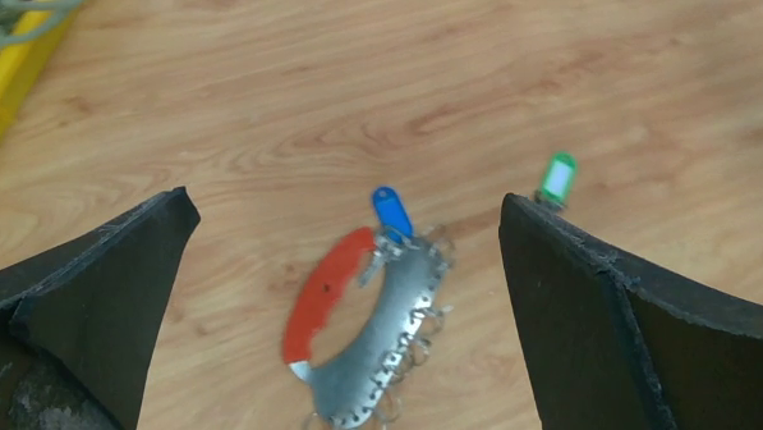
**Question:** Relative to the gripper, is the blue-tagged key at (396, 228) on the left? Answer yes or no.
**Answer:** No

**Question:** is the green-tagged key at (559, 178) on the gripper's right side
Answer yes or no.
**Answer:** Yes

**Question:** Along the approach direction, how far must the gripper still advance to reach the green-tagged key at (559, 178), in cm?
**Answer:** The forward offset of the green-tagged key at (559, 178) from the gripper's fingertips along the gripper's axis is 18.8 cm.

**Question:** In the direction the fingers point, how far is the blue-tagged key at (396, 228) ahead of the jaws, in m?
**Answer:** For the fingertips to be even with the blue-tagged key at (396, 228), the arm must advance 0.140 m.

